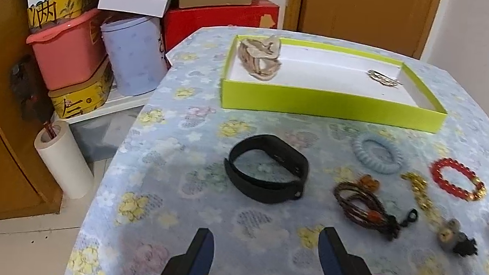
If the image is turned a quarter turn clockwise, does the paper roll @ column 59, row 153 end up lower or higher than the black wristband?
Higher.
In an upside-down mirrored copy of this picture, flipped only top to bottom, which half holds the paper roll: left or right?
Left.
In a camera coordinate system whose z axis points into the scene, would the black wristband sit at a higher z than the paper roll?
No.
